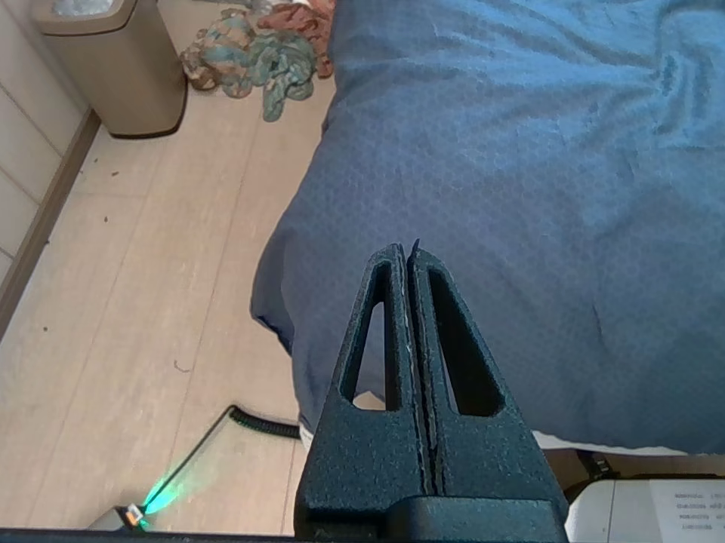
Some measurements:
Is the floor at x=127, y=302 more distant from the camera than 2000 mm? No.
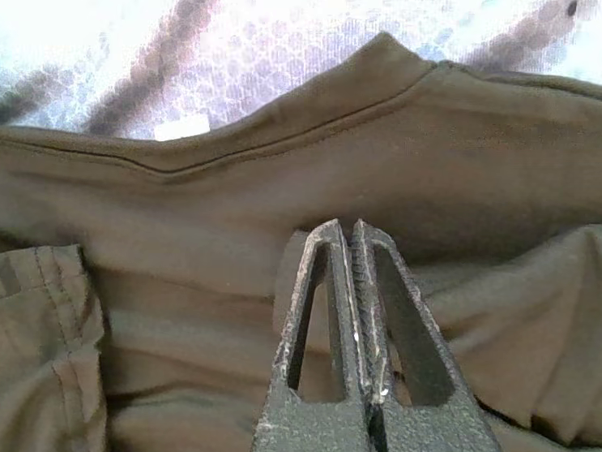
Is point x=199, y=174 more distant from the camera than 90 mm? Yes.
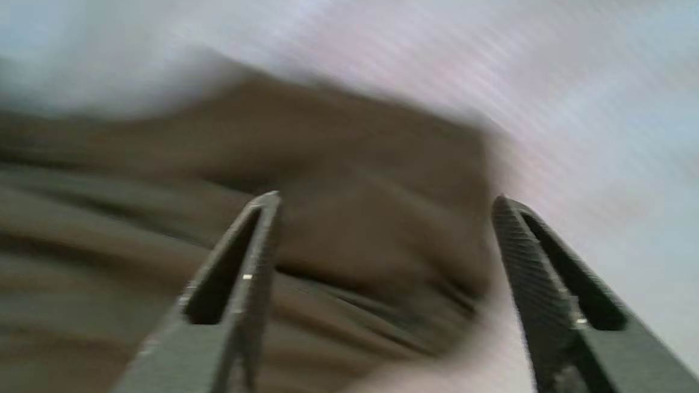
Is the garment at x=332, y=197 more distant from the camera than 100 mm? Yes.
